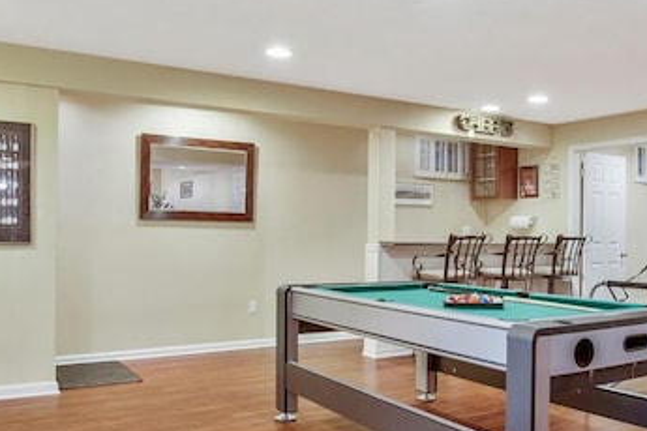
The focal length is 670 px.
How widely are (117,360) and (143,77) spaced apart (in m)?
2.50

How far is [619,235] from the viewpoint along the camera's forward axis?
23.9 ft

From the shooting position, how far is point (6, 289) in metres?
4.88

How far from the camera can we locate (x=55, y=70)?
4.93 meters

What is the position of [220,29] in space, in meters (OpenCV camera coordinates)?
(-0.60, -1.13, 4.20)

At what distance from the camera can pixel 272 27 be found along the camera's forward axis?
4096 mm

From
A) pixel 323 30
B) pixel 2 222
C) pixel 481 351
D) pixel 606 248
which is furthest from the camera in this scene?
pixel 606 248

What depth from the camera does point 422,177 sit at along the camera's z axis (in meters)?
7.70

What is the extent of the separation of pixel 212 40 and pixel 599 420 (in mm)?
3402

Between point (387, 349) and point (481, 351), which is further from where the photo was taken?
point (387, 349)

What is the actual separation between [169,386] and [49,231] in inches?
54.4

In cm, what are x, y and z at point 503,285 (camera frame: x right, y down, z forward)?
(175, 68, 630)

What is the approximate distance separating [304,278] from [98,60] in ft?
9.87

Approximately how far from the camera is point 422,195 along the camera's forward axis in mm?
7701

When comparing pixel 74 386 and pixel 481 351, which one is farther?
pixel 74 386

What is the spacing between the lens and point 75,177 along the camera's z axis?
242 inches

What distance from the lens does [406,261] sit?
633cm

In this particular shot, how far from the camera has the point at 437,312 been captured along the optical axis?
2.78 metres

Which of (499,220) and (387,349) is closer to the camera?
(387,349)

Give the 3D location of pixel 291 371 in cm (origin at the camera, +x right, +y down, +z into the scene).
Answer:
(-18, 93, 404)

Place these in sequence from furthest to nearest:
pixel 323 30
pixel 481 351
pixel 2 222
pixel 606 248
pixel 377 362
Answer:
1. pixel 606 248
2. pixel 377 362
3. pixel 2 222
4. pixel 323 30
5. pixel 481 351

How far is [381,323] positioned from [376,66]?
92.8 inches

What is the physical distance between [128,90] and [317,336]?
3240 mm
